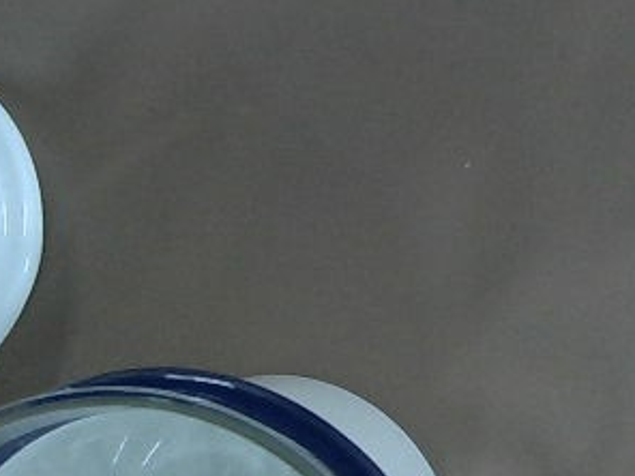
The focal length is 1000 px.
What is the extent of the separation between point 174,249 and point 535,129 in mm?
109

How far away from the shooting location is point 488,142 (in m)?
0.276

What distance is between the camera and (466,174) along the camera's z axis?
277mm

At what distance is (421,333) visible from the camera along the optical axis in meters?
0.276

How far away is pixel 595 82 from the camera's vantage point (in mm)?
272

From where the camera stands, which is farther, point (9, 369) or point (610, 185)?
point (9, 369)

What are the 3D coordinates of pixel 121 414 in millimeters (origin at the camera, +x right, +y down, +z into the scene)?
(-38, 35, 196)

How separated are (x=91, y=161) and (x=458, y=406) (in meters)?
0.130

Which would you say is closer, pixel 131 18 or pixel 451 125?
pixel 451 125

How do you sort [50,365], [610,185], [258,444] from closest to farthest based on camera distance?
1. [258,444]
2. [610,185]
3. [50,365]

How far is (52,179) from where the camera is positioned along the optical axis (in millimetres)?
302

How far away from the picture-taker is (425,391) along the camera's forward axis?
0.274 metres

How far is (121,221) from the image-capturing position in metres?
0.296

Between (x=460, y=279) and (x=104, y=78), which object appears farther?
(x=104, y=78)

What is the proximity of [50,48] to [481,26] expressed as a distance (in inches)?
5.11

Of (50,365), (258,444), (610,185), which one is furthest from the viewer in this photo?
(50,365)

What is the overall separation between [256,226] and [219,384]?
0.351 feet

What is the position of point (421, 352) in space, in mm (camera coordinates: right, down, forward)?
(29, 32, 275)

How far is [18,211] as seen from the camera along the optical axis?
0.286m

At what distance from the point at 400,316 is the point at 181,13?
11.1 cm

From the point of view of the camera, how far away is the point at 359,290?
28.0 centimetres

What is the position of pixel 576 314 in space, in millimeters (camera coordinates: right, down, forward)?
(70, 21, 268)

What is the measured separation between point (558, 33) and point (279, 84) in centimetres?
8.0
